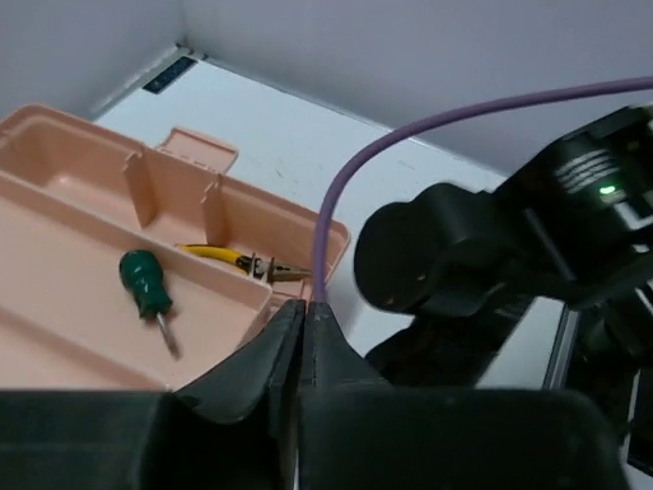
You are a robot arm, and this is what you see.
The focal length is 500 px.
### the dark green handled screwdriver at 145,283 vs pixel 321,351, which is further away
The dark green handled screwdriver at 145,283

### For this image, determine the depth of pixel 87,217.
0.430 m

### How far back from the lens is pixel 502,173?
0.757 m

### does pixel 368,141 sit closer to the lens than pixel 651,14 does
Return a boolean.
False

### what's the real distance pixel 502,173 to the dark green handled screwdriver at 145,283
0.566 m

